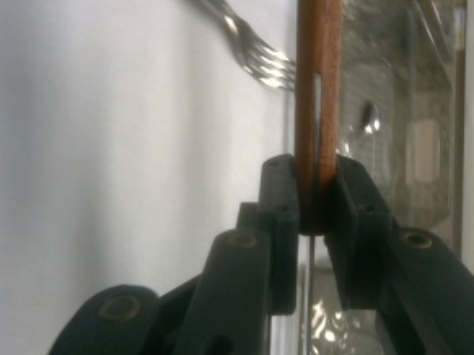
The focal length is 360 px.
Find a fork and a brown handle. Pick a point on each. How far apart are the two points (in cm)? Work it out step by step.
Fork: pixel (264, 62), depth: about 21.3 cm
Brown handle: pixel (318, 101), depth: about 8.6 cm
Difference across the image: about 4.8 cm
Depth difference = 21.3 - 8.6 = 12.7 cm
Total distance = sqrt(difference across the image^2 + depth difference^2) = sqrt(4.8^2 + 12.7^2) = 13.6 cm
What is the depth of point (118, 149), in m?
0.130
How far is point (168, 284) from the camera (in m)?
0.152
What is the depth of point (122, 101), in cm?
13.2
